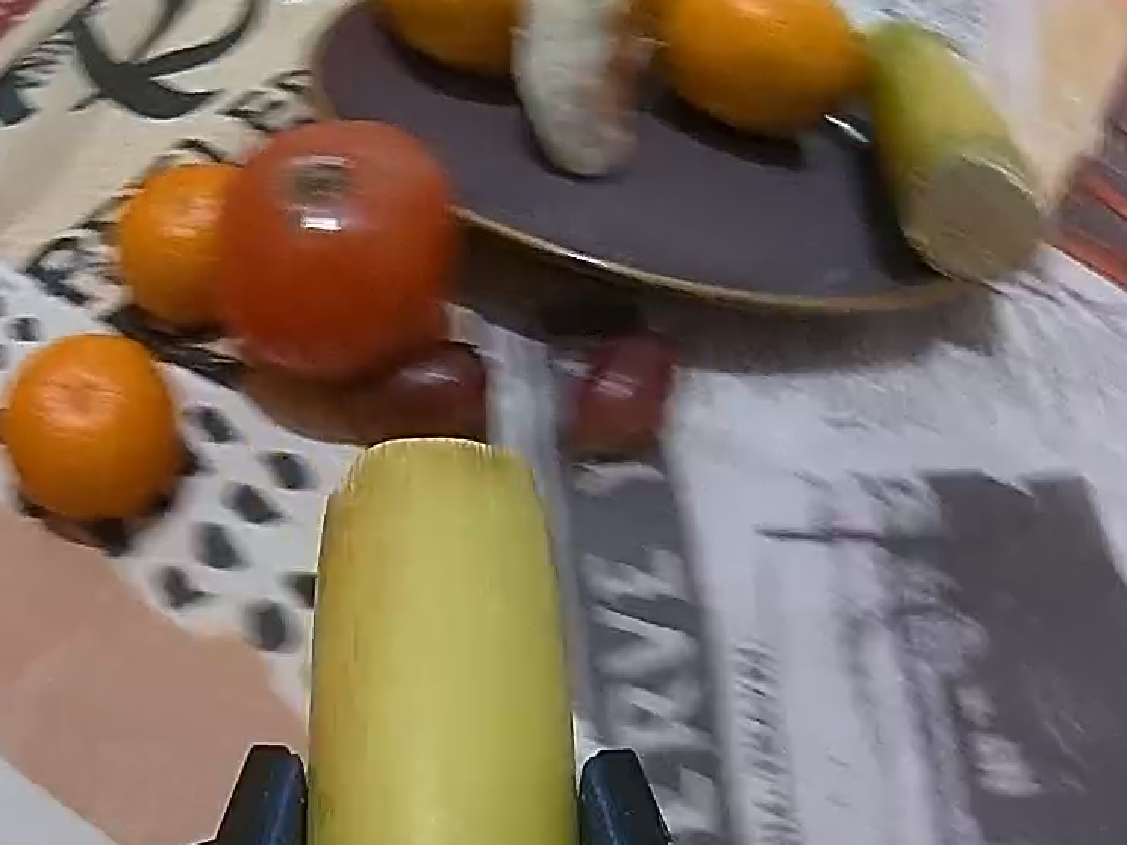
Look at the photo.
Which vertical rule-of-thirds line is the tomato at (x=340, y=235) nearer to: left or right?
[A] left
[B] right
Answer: [A] left
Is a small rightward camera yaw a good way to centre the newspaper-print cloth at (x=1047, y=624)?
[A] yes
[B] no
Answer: [A] yes
